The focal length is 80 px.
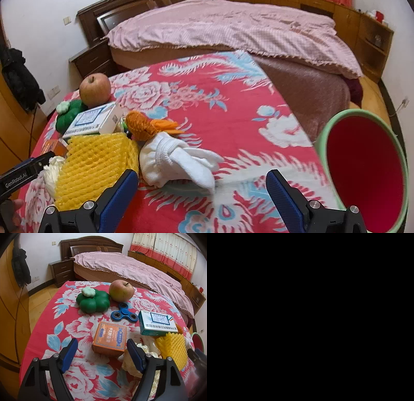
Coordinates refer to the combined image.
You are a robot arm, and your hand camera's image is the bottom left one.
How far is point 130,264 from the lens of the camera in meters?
1.070

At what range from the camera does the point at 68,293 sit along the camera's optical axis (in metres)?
0.256

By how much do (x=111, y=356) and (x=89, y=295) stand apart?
15.0 cm

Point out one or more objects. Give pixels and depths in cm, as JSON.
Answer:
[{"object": "apple", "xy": [121, 291], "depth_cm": 19.4}, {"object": "red flowered tablecloth", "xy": [51, 323], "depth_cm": 17.3}, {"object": "green flower-shaped toy", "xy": [93, 301], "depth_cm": 19.2}, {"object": "blue fidget spinner", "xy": [124, 312], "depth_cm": 19.7}, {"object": "orange box", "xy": [110, 336], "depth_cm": 11.6}, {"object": "white-and-green medicine box", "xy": [156, 322], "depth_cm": 12.6}]

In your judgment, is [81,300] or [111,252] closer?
[81,300]

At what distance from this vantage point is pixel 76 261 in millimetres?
1080

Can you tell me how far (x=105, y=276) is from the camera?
0.845 metres

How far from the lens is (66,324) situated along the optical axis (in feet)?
0.575

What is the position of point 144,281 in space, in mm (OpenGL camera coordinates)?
(398, 353, -618)

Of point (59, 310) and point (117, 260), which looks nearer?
point (59, 310)

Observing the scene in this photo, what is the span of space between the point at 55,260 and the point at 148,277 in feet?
5.560

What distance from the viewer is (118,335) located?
11.8 cm

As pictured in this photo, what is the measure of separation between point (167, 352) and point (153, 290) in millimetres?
667

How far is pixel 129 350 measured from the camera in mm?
100

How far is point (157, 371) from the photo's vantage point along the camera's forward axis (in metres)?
0.074

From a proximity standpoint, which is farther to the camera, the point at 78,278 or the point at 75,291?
the point at 78,278

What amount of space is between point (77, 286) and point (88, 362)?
0.280 metres

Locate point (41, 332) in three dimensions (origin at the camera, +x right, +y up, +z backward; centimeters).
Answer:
(-15.2, -3.4, -15.3)
